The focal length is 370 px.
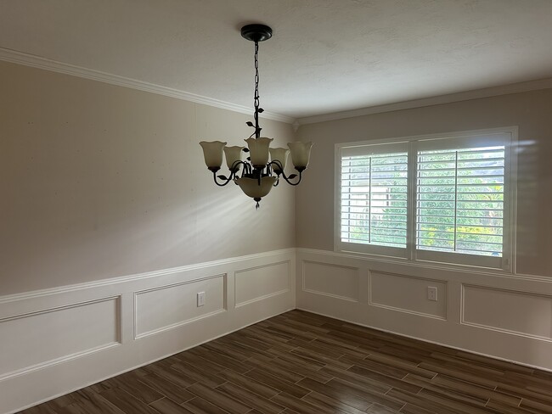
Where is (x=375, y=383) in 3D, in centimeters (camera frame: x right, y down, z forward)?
(83, 147, 312)

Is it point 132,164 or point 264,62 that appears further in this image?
point 132,164

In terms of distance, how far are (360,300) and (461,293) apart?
3.80 feet

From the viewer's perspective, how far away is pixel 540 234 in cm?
334

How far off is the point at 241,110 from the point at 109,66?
1.65m

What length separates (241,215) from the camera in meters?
4.38

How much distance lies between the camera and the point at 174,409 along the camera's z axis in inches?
108

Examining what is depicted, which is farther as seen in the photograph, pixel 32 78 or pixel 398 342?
pixel 398 342

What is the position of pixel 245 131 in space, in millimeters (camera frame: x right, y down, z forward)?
(-354, -892, 4395)

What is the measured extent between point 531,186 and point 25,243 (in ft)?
13.8

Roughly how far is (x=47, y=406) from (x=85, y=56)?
101 inches

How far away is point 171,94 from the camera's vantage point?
11.8ft

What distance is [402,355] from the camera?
143 inches

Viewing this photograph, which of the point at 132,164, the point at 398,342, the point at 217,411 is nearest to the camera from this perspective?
the point at 217,411

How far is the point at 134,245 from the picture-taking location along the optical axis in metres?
3.36

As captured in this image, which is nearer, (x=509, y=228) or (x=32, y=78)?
(x=32, y=78)

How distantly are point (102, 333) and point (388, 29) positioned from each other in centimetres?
316

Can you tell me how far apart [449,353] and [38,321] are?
3.64m

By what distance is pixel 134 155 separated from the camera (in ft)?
11.0

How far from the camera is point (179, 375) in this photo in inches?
128

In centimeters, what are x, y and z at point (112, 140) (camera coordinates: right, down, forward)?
(-140, -57, 321)

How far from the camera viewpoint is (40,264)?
2.80 metres

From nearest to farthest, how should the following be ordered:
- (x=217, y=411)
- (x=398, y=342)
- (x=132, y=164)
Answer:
(x=217, y=411) → (x=132, y=164) → (x=398, y=342)
